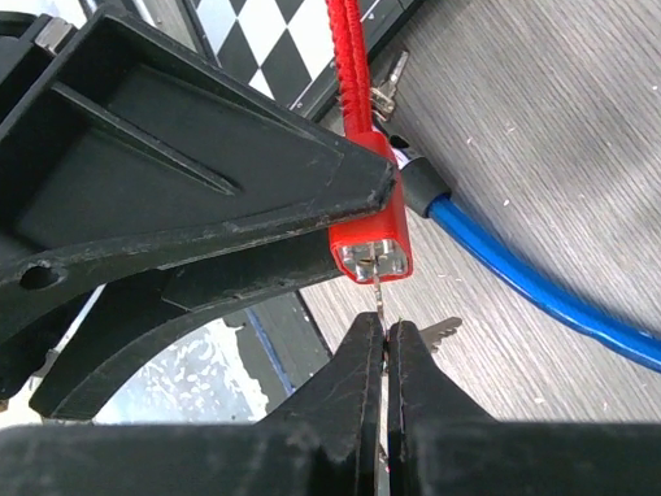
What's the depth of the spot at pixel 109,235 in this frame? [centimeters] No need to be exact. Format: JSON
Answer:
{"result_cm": 14}
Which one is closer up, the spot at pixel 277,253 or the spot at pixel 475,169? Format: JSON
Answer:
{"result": "spot at pixel 277,253"}
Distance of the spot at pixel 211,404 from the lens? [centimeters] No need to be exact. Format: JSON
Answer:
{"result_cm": 52}
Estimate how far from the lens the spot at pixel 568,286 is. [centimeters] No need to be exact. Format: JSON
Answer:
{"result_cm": 23}
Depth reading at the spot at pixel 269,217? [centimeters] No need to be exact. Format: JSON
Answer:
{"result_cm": 13}
